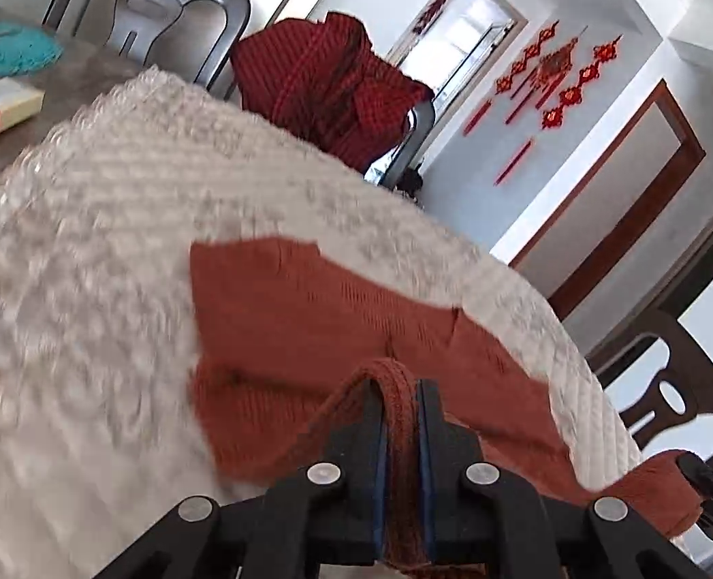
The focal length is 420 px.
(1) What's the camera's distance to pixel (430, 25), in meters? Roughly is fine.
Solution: 3.32 m
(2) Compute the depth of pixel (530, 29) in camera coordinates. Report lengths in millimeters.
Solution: 3071 mm
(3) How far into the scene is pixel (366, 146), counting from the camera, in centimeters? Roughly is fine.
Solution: 93 cm
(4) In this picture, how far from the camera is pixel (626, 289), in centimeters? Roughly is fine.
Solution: 288 cm
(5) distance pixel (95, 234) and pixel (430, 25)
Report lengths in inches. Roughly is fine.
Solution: 157 in
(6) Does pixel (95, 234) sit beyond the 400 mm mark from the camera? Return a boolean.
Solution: false
